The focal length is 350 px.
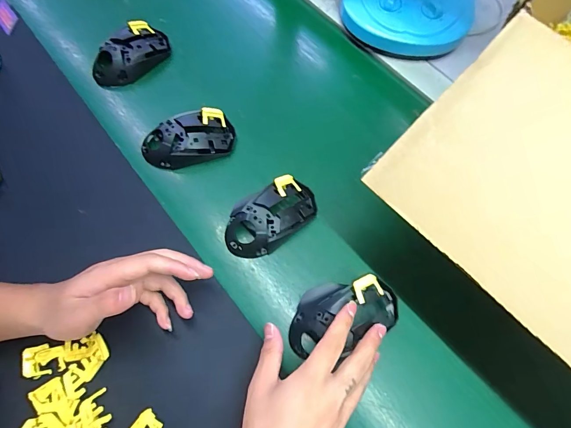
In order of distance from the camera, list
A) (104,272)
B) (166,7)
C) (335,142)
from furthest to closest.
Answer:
1. (166,7)
2. (335,142)
3. (104,272)

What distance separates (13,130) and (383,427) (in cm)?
56.1

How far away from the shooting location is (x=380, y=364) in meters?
0.374

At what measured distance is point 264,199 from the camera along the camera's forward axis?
401mm

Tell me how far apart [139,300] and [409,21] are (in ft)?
1.691

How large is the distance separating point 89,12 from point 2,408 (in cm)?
93.8

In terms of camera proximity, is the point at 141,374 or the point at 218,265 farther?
the point at 218,265

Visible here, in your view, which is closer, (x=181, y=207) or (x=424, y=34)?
(x=181, y=207)

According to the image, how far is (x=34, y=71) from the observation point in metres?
0.485

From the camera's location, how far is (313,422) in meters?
0.270

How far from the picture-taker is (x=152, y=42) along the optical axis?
49.2 cm

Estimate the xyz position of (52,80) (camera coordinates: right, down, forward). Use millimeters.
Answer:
(-318, -182, 477)

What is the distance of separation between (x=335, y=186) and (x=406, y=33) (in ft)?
0.850

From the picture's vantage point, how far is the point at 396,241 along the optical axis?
0.433 metres

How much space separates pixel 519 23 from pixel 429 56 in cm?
26.5

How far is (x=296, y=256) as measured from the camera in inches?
16.25

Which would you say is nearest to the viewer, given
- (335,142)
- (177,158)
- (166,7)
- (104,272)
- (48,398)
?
(104,272)

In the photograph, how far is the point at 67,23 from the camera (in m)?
0.956

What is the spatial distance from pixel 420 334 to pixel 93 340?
1.142 ft

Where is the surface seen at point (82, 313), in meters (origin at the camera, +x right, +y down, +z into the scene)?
(-0.162, 0.080, 0.278)

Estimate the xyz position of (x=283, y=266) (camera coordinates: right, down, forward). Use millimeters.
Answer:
(-2, 61, 407)

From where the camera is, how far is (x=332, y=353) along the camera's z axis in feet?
0.972

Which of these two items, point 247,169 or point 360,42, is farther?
point 360,42
